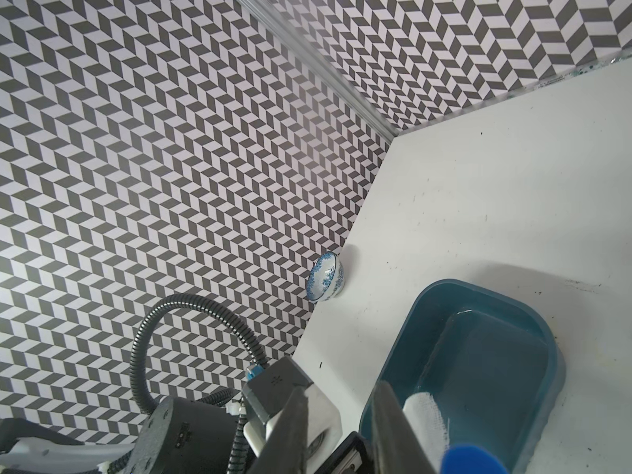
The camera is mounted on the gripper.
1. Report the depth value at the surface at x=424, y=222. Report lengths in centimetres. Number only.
49.6
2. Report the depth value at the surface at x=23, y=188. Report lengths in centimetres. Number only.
48.0
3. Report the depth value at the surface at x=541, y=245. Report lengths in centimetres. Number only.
31.8
